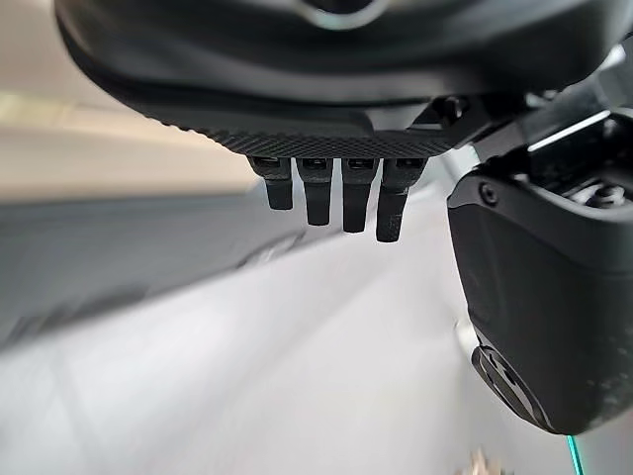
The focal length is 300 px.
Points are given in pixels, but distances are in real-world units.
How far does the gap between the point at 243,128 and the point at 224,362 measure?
0.643 m

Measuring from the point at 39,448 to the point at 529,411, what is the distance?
0.565m

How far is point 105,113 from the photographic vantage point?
190 millimetres

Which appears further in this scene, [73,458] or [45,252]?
[73,458]

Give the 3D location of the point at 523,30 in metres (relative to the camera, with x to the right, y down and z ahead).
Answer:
(0.026, -0.029, 0.040)

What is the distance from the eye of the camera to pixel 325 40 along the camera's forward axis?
0.139 feet

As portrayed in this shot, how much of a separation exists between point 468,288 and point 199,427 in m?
0.604

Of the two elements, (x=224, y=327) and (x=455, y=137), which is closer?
(x=455, y=137)

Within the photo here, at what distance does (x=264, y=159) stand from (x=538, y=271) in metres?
0.091

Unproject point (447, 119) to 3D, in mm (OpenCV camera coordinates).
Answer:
(24, -27, 63)

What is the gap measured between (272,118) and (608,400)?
0.096 metres

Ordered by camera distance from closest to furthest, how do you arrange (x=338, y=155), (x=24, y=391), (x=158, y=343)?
(x=338, y=155)
(x=24, y=391)
(x=158, y=343)

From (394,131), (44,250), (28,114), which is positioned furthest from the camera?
(44,250)

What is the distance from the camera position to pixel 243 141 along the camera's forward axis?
3.22 inches

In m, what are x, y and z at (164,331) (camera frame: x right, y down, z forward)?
(-0.310, 0.150, 0.552)

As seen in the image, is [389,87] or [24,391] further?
[24,391]

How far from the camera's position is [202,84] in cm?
5.0

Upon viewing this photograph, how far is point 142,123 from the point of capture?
212mm

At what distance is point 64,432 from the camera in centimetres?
40.2

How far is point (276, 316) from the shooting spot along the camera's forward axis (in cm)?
76.2

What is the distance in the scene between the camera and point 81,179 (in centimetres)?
22.6

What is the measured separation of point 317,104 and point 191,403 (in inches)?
24.50

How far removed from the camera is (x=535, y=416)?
90 millimetres
